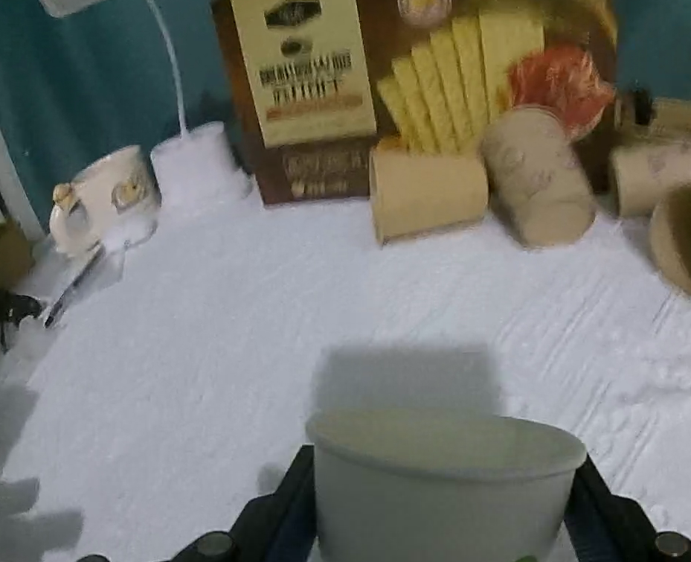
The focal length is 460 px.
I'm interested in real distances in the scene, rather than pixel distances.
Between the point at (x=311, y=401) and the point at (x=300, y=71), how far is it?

27 cm

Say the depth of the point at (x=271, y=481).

20 cm

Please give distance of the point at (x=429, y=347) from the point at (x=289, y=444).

9 cm

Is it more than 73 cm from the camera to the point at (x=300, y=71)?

no

